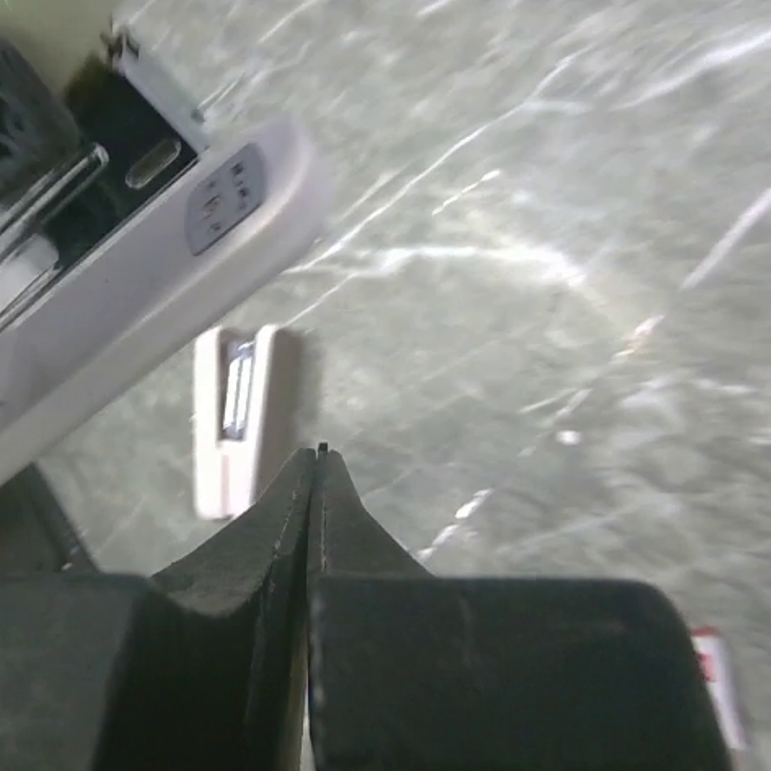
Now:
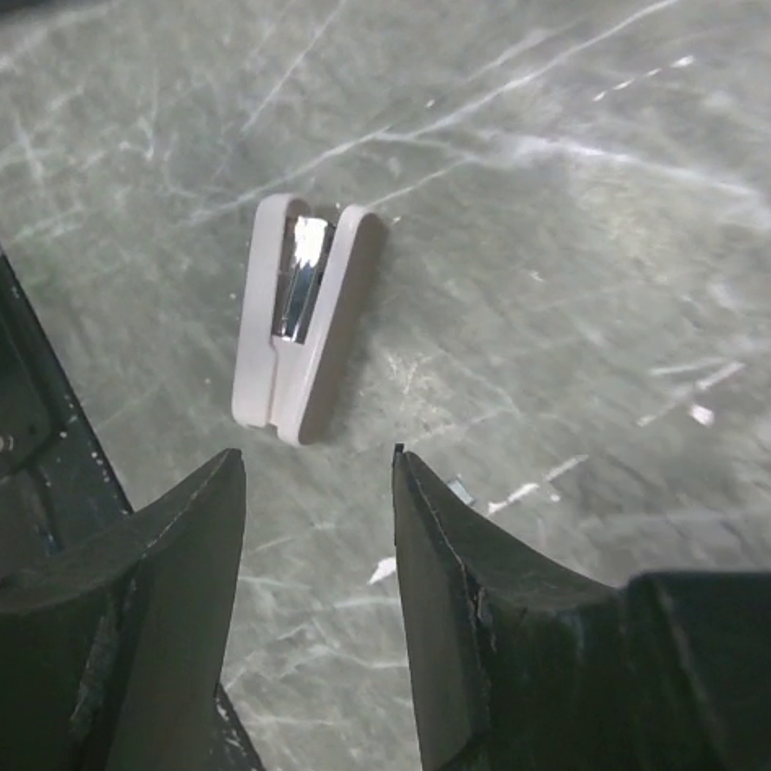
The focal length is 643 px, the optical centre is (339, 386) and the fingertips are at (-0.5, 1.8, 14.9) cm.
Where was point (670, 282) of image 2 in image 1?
[519, 337]
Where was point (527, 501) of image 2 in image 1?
[450, 541]
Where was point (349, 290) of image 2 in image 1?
[272, 390]
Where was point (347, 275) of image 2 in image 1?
[268, 378]
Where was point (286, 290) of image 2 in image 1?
[226, 402]
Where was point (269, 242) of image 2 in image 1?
[208, 365]
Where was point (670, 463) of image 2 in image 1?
[553, 483]
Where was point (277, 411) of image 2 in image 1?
[232, 502]
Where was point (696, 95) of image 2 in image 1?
[505, 196]
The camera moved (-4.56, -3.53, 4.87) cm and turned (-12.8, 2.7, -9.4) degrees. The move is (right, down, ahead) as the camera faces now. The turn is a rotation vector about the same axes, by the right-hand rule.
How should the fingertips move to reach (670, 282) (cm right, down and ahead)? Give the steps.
Match in image 1: (519, 337)
Lens distortion: small
Corrected for the turn = (519, 337) rotated by (12.8, -2.7, 9.4) degrees = (511, 219)
Disparity in x = 511 - 670 = -159 px
Pixels from centre = 511 - 339 = 172 px
Depth = (focal length * move right - pixels from centre * move ahead) / disparity = (643 * (-4.56) - 172 * 4.87) / (-159) = (-2932.08 - 837.64) / (-159) = -3769.72 / (-159) = 23.7 cm
Right of the camera = (x - centre x) * depth / focal length = (670 - 339) * 23.7 / 643 = 12.2 cm
Down from the camera = (y - centre y) * depth / focal length = (282 - 386) * 23.7 / 643 = -3.8 cm
From the fingertips = (right, down, depth) - fingertips = (12.2, -3.8, 23.7) - (-0.5, 1.8, 14.9) = (12.7, -5.6, 8.8) cm
Would the fingertips close on that exact spot? no
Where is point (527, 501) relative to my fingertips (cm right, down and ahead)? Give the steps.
Match in image 1: (450, 541)
Lens distortion: small
Corrected for the turn = (450, 541) rotated by (12.8, -2.7, 9.4) degrees = (402, 407)
Disparity in x = 402 - 527 = -125 px
Pixels from centre = 402 - 339 = 63 px
Depth = (focal length * move right - pixels from centre * move ahead) / disparity = (643 * (-4.56) - 63 * 4.87) / (-125) = (-2932.08 - 306.81) / (-125) = -3238.89 / (-125) = 25.9 cm
Right of the camera = (x - centre x) * depth / focal length = (527 - 339) * 25.9 / 643 = 7.6 cm
Down from the camera = (y - centre y) * depth / focal length = (501 - 386) * 25.9 / 643 = 4.6 cm
From the fingertips = (right, down, depth) - fingertips = (7.6, 4.6, 25.9) - (-0.5, 1.8, 14.9) = (8.1, 2.8, 11.0) cm
Would the fingertips close on that exact spot? no
